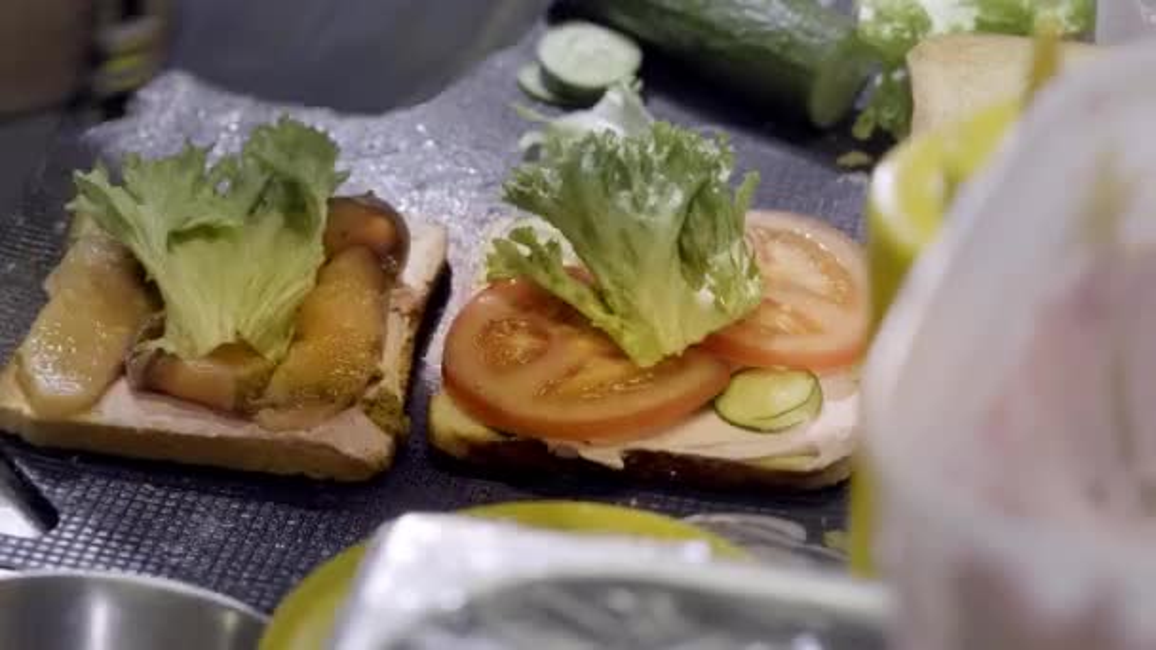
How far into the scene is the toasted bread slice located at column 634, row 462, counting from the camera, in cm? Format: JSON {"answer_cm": 61.9}
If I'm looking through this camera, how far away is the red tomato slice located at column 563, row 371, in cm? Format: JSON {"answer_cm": 62.4}
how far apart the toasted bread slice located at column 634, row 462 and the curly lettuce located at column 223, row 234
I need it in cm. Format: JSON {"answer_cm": 12.5}
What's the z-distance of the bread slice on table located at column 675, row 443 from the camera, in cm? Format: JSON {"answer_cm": 61.8}
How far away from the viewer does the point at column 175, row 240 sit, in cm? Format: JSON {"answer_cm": 62.8}
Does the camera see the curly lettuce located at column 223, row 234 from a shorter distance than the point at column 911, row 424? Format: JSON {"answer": false}
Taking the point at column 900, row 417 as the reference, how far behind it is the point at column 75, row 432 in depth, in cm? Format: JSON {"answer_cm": 27.1}
